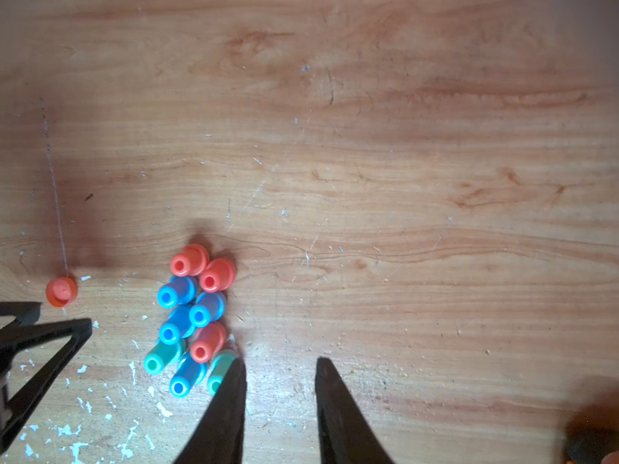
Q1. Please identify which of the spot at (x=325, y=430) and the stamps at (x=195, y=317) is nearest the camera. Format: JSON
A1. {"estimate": "spot at (x=325, y=430)"}

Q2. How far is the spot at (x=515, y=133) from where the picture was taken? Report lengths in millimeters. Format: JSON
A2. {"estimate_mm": 235}

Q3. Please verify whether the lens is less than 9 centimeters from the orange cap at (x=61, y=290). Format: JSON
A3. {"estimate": false}

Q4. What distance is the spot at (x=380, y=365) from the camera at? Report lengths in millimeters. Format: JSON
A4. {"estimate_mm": 241}

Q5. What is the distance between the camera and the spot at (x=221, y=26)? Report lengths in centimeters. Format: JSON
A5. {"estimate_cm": 22.3}

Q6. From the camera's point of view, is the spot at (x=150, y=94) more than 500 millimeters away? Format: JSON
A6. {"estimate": false}

